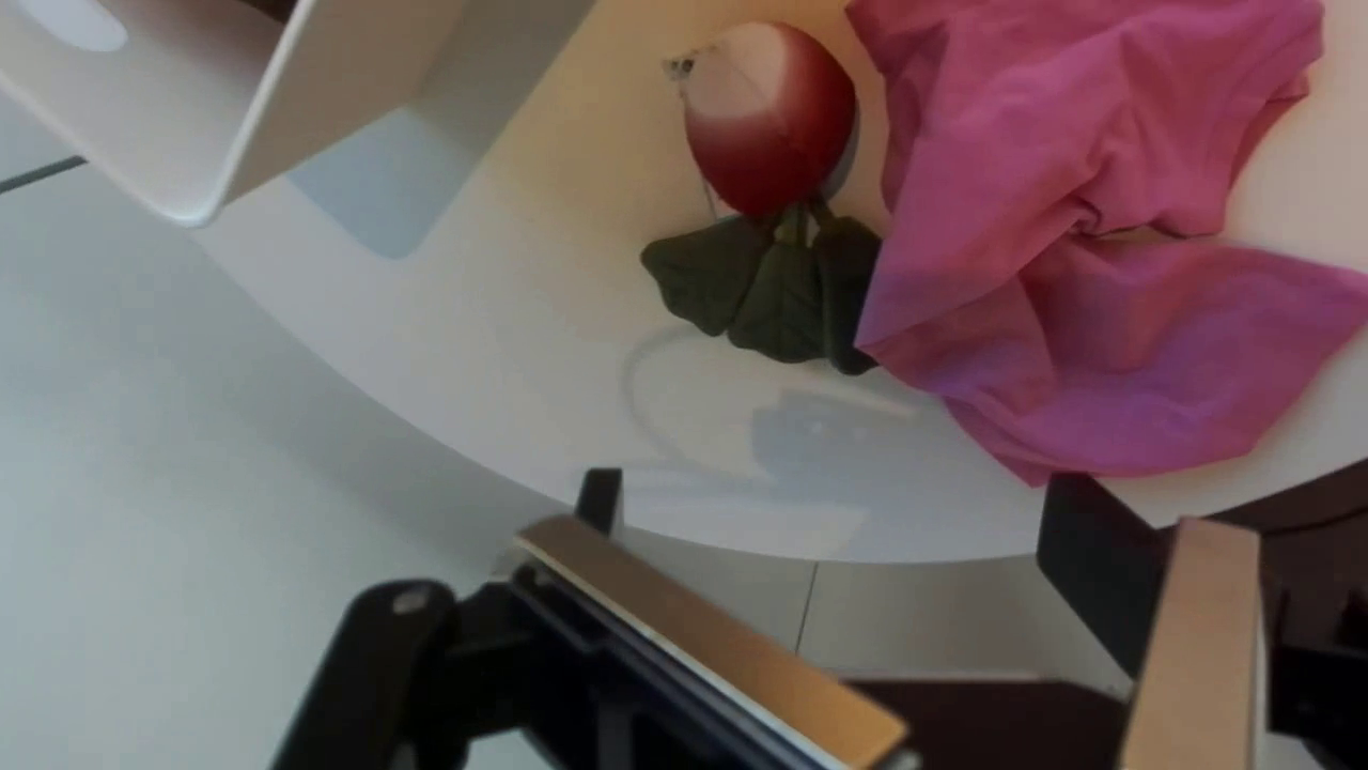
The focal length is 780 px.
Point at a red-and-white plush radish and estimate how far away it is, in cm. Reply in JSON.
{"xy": [763, 118], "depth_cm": 37.4}
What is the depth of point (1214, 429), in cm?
38.2
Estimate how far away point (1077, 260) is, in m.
0.36
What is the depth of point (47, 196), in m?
0.59
